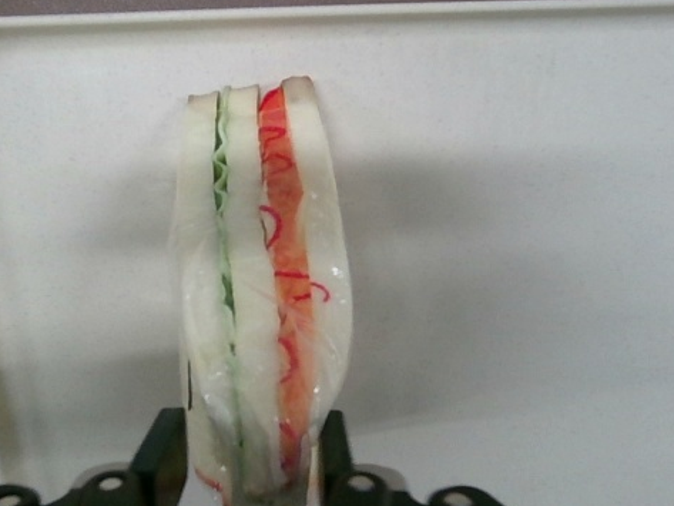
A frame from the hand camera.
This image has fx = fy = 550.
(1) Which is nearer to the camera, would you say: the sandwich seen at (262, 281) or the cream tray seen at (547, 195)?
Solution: It looks like the sandwich is nearer.
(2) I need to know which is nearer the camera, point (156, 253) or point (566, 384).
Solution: I'd say point (156, 253).
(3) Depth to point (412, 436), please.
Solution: 10.1 in.
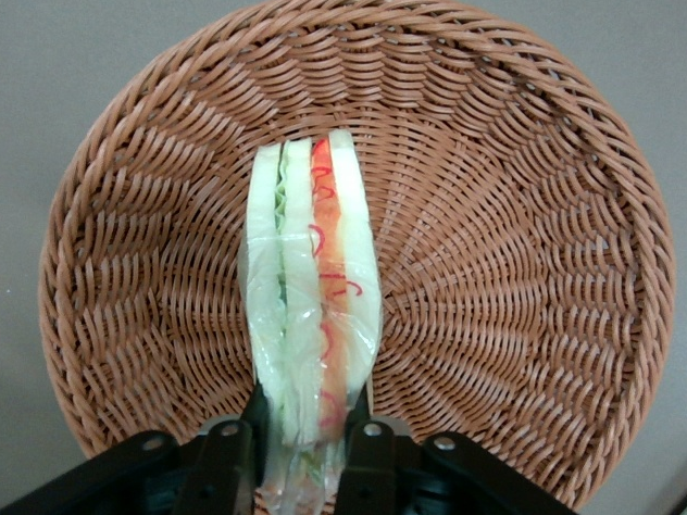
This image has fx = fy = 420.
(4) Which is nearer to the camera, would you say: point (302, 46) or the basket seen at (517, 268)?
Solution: It looks like point (302, 46) is nearer.
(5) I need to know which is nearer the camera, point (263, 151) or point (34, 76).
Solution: I'd say point (263, 151).
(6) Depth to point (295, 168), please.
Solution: 6.4 in.
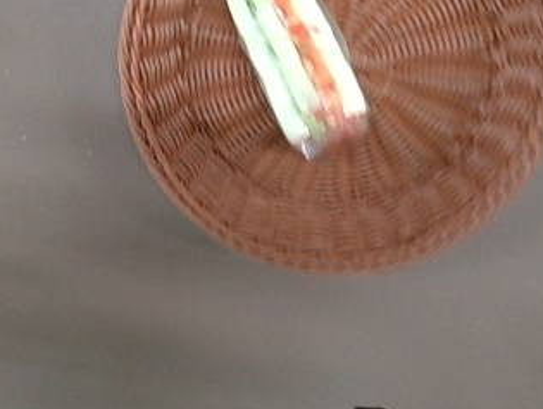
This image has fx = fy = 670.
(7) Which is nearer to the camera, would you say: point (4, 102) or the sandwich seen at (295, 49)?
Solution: It looks like the sandwich seen at (295, 49) is nearer.
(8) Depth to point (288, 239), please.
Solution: 19.5 in.
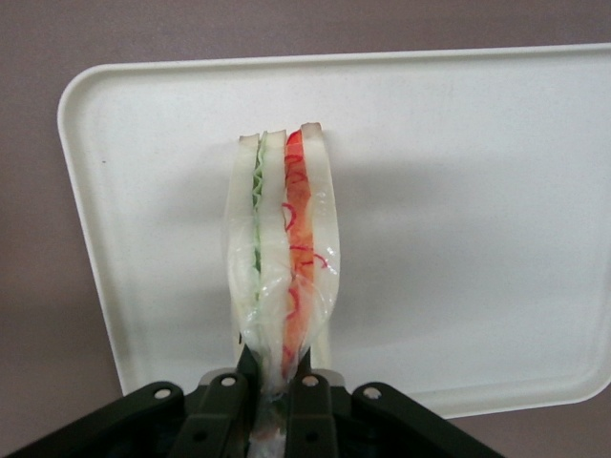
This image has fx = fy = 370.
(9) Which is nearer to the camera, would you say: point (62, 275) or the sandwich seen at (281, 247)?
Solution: It looks like the sandwich seen at (281, 247) is nearer.
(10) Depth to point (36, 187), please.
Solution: 8.9 in.
